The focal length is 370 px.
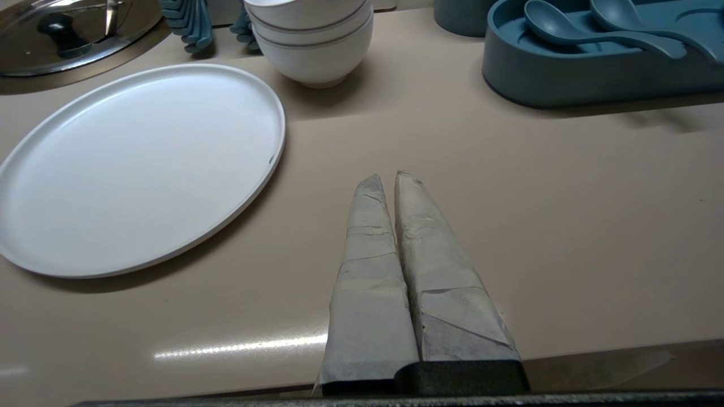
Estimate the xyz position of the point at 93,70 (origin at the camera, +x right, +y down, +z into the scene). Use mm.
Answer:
(-317, -158, 425)

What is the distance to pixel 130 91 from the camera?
1.267 ft

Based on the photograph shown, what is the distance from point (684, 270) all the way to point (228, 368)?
0.961 feet

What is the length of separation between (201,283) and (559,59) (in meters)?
0.322

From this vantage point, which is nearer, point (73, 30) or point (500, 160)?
point (500, 160)

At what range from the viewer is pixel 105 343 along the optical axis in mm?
233

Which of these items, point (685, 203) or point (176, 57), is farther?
point (176, 57)

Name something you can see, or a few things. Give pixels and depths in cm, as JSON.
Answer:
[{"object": "stacked bowls", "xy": [311, 46], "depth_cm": 30.8}, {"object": "plate", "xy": [136, 164], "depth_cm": 32.3}]

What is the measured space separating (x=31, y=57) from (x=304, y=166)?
1.351ft

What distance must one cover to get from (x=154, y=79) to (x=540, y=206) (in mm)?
400

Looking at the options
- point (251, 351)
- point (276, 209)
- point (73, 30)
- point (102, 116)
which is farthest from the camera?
point (73, 30)

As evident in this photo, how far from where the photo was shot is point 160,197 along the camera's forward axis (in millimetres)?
298

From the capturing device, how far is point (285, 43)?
30.4 cm

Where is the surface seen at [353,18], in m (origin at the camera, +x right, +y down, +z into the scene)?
(-0.008, -0.157, 0.305)

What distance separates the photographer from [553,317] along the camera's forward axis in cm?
22.1

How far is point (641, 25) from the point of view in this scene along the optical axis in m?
0.342

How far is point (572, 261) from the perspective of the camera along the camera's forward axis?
24.3 cm

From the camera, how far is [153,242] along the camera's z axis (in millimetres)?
270
